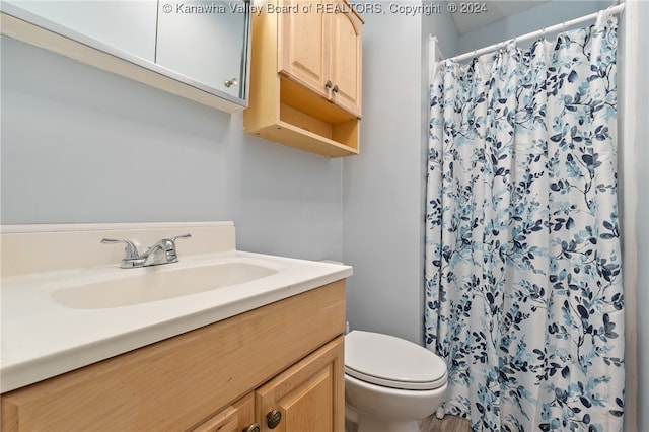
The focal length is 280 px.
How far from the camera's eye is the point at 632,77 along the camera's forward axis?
1.12m

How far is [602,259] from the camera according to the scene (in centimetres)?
112

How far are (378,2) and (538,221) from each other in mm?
1459

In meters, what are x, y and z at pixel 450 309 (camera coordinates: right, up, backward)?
(0.66, -0.49, -1.48)

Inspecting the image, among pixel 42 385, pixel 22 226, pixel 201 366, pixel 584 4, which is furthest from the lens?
pixel 584 4

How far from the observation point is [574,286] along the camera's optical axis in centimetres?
118

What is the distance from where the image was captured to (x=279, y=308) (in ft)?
1.84

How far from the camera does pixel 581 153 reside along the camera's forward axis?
3.91ft

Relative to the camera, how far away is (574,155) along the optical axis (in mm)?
1202

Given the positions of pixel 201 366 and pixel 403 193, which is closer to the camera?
pixel 201 366

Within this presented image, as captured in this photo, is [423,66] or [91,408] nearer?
[91,408]

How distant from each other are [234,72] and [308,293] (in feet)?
2.81

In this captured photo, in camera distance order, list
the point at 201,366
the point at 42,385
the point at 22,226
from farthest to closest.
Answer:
the point at 22,226
the point at 201,366
the point at 42,385

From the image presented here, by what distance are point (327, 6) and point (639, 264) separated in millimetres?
1654

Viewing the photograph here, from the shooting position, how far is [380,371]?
1045 mm

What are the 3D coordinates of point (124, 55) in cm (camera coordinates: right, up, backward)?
(-53, 43, -75)

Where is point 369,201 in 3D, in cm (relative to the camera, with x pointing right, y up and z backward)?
(26, 8, -163)

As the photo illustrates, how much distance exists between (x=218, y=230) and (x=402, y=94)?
1184 millimetres

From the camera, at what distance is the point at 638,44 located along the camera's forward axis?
109 cm

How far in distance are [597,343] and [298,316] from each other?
50.2 inches

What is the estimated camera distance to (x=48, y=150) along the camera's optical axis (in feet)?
2.26

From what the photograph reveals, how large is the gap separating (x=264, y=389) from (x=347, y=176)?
1.33 meters

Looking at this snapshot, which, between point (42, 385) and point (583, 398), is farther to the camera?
point (583, 398)
